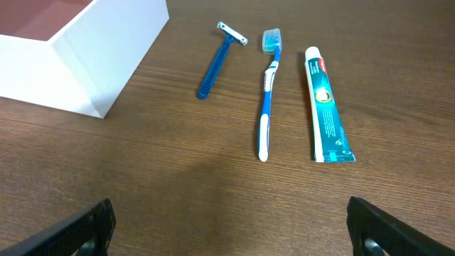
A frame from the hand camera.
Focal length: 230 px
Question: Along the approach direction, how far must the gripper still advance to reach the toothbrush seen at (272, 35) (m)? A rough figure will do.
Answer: 0.25 metres

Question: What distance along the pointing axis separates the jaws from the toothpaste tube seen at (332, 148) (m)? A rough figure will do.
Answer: 0.11 metres

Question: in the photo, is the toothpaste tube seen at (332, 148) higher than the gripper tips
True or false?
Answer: true

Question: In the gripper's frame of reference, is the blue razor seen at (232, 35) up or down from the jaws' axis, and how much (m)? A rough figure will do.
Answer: up by 0.05 metres

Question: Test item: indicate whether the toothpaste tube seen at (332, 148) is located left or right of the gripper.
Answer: right

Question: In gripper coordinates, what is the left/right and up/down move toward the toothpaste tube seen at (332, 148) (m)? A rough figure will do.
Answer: right by 0.10 metres and down by 0.03 metres

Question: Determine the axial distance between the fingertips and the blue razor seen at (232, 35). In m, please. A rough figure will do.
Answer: 0.25 metres

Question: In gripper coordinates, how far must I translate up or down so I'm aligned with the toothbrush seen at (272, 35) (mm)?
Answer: up by 56 millimetres

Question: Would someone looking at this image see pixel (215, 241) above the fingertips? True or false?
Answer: false

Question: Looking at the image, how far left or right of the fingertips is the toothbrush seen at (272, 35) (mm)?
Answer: right by 60 millimetres

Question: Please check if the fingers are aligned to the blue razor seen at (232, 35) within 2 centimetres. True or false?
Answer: false

